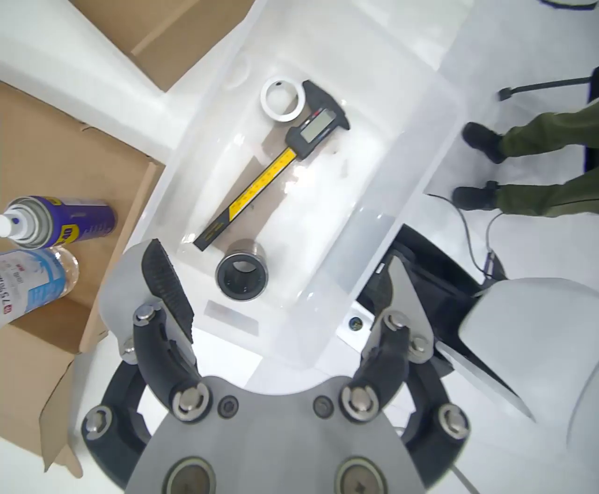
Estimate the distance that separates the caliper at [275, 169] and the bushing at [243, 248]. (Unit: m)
About 0.103m
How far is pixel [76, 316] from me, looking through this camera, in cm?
About 25.2cm
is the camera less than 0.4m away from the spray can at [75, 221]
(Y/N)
Y
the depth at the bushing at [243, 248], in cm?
About 22.9cm
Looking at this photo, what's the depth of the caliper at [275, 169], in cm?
About 26.0cm
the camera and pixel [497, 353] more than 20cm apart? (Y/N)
Y
